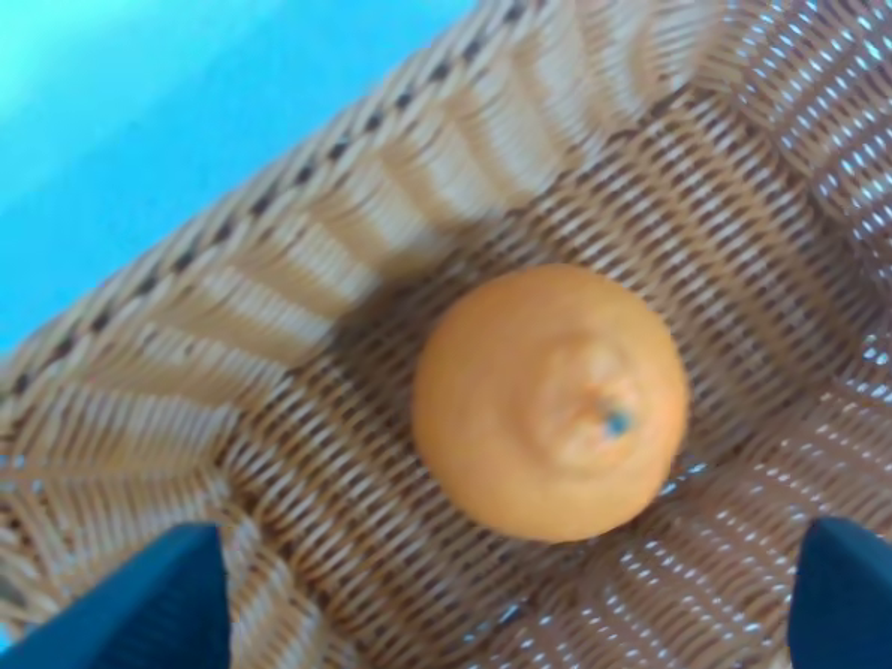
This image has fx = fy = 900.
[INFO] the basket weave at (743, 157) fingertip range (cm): 23
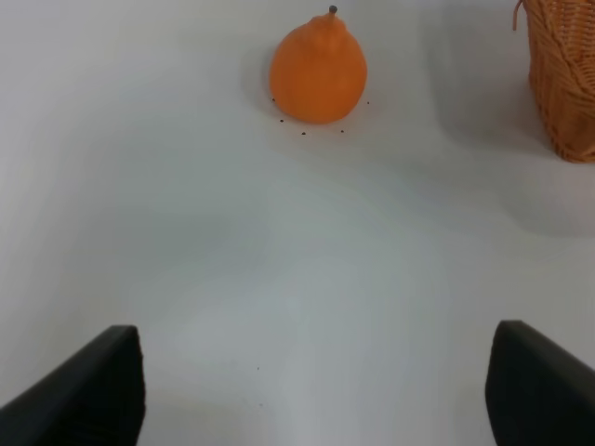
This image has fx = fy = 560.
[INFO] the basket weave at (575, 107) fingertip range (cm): 37
